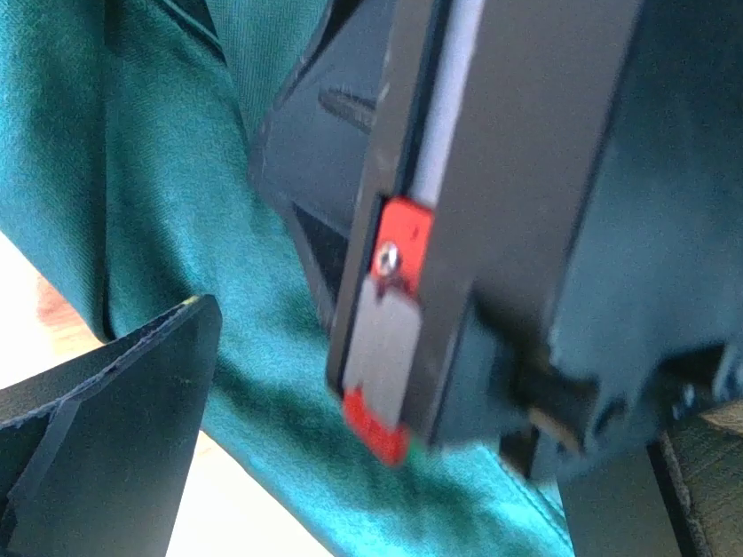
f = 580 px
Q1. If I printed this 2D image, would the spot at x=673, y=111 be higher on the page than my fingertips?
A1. Yes.

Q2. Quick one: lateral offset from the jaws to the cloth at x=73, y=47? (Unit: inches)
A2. 2.6 inches to the left.

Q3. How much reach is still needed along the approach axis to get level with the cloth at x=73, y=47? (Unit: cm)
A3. 3.3 centimeters.

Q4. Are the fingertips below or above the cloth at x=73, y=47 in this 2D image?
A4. Below.

